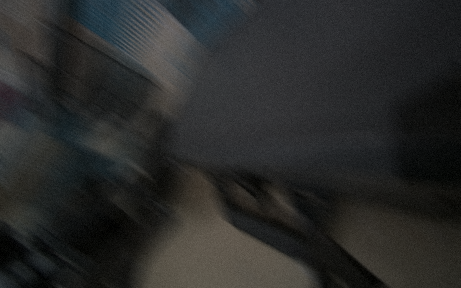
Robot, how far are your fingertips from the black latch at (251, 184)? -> 2.9 inches
